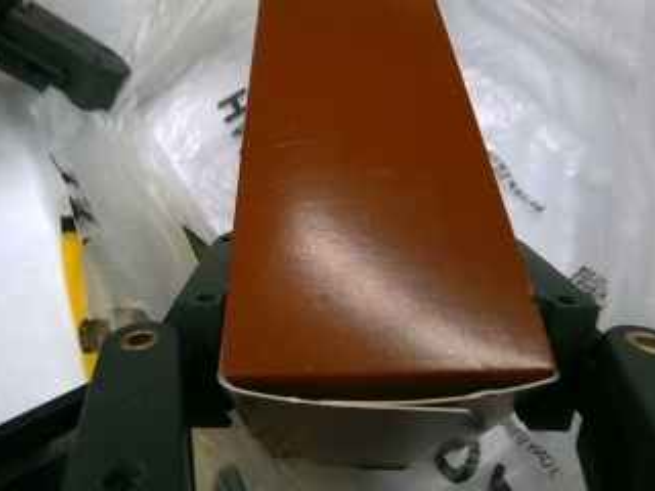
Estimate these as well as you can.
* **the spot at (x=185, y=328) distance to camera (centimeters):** 7.6
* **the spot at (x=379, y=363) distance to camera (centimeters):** 6.6
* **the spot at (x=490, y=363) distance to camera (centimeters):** 6.6
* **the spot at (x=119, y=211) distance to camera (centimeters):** 15.3
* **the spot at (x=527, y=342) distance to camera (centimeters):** 6.8
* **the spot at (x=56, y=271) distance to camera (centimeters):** 14.5
